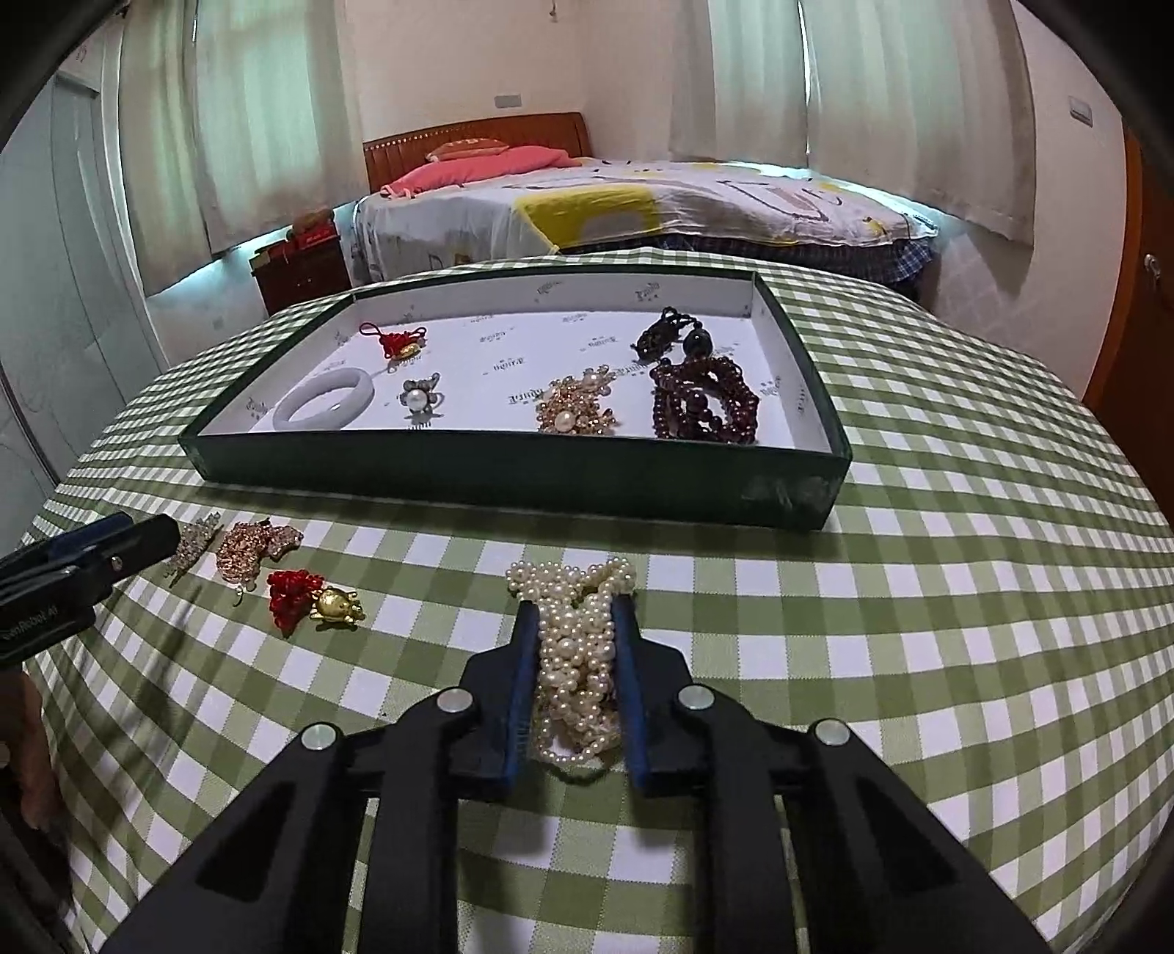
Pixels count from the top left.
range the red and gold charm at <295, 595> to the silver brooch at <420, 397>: 119 mm.
